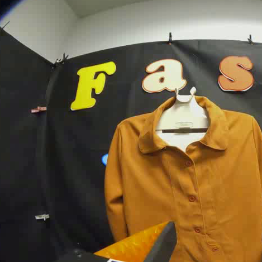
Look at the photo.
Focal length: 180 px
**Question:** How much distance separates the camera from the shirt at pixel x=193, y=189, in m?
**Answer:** 0.386 m.

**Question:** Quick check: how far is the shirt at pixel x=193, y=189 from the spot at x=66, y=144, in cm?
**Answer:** 85.4 cm.

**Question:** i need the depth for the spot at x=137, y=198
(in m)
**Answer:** 0.422 m.

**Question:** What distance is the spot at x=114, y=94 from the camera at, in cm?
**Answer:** 99.1 cm.

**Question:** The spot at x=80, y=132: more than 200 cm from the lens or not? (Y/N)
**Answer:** N.

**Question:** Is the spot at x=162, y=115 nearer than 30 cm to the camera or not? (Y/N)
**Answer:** N.

